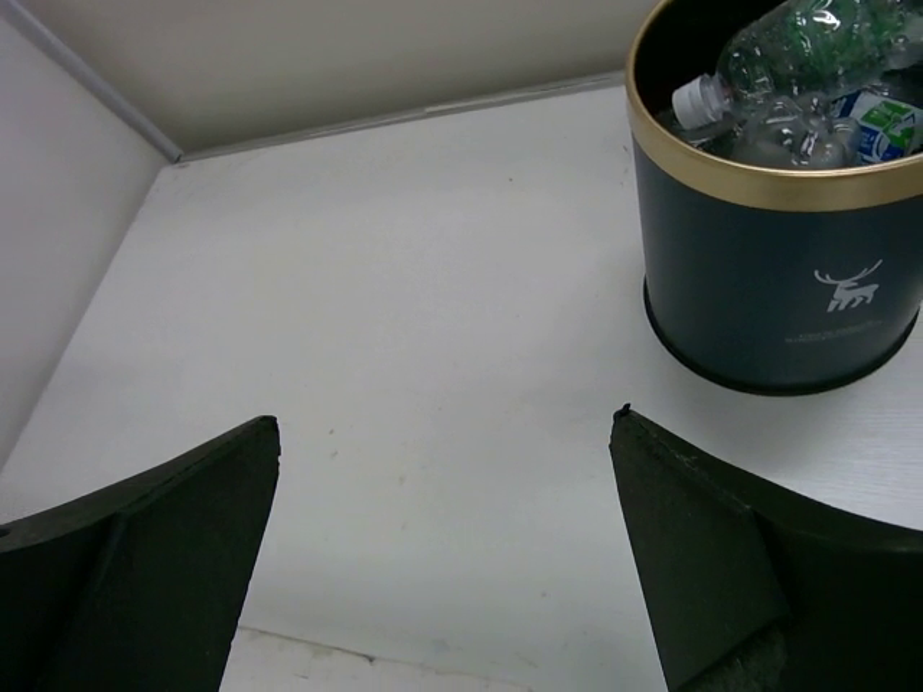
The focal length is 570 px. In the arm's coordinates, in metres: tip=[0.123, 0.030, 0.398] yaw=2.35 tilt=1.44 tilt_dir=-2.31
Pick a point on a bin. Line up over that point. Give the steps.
Bin: at (783, 274)
Going straight down, the gripper lands at: (619, 609)
Offset right in the picture ≈ 0.146 m
Offset up in the picture ≈ 0.164 m
Picture right, in the arm's axes = (cos(yaw), sin(yaw)) = (cos(2.35), sin(2.35)) = (-0.703, 0.711)
Picture up, in the arm's axes = (-sin(yaw), cos(yaw)) = (-0.711, -0.703)
Move = offset right × picture right + offset up × picture up = 0.146 × (-0.703, 0.711) + 0.164 × (-0.711, -0.703) = (-0.219, -0.011) m
New position = tip + move = (0.123, 0.030) + (-0.219, -0.011) = (-0.096, 0.019) m
Length of the move = √((-0.219)² + (-0.011)²) = 0.219 m
Lined up before moving (within 0.02 m)? 0.219 ≥ 0.02, so no
